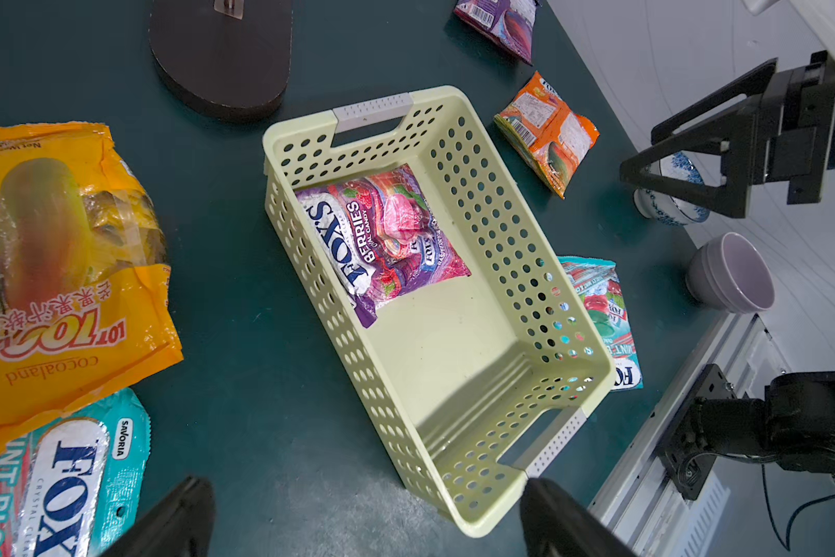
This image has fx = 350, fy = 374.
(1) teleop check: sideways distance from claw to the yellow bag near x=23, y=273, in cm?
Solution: left by 19.4
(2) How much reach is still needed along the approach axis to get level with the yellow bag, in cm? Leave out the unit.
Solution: 11.9
